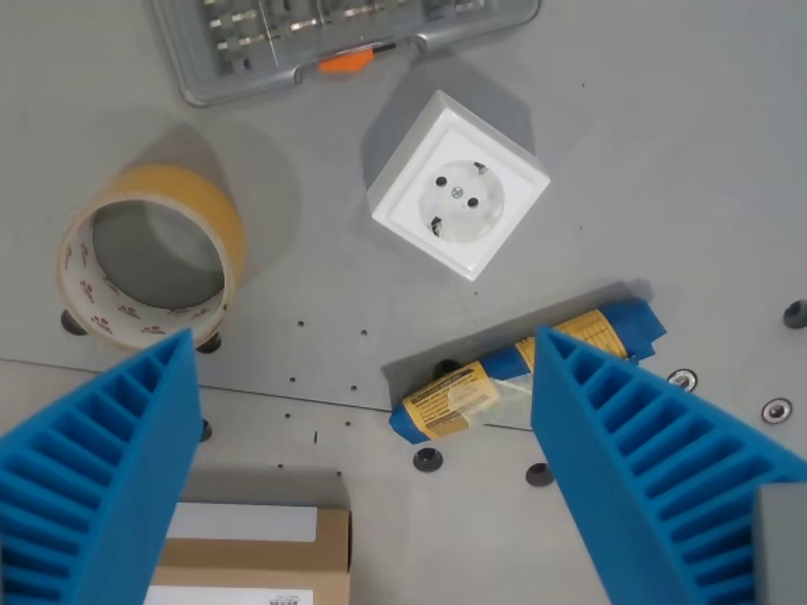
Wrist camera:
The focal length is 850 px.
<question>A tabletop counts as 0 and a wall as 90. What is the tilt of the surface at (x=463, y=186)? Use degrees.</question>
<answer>9</answer>
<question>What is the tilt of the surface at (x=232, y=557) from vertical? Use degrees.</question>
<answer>2</answer>
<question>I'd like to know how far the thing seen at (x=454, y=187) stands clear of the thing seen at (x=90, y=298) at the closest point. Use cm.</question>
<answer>6.7</answer>
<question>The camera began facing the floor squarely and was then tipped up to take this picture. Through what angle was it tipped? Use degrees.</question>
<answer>24</answer>
